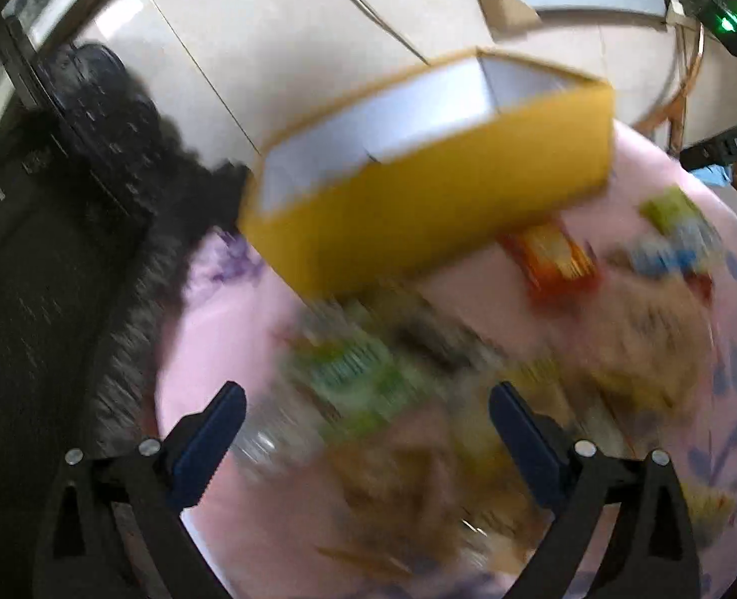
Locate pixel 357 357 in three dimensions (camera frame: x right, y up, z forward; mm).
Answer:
(-8, -43, 227)

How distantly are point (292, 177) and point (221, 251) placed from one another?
18.2 cm

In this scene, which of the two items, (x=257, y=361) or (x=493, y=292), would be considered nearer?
(x=493, y=292)

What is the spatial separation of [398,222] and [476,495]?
18.3 centimetres

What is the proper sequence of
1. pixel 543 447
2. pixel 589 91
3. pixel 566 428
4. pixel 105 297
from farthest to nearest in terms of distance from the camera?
1. pixel 105 297
2. pixel 589 91
3. pixel 566 428
4. pixel 543 447

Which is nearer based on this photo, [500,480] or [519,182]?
[500,480]

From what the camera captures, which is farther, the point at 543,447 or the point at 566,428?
the point at 566,428

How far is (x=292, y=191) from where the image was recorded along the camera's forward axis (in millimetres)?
367

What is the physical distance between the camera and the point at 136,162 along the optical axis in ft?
1.12

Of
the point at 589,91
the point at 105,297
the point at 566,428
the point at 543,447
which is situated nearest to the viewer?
the point at 543,447

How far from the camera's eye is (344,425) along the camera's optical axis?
7.78 inches

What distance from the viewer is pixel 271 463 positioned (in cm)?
18.1

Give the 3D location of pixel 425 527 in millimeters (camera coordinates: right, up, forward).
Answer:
(34, -132, 142)

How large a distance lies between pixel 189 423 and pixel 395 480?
0.424 feet

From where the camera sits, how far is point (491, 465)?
0.12 meters

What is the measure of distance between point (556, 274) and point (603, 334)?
0.07m

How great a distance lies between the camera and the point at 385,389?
0.21 metres

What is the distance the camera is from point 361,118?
353 millimetres

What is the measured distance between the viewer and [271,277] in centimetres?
36.9

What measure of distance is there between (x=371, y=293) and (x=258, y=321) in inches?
5.93

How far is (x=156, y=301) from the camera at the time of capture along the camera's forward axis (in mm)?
345

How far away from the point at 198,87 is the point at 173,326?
38.4 cm

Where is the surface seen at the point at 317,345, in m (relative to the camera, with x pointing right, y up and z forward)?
(-0.037, -0.034, 0.223)
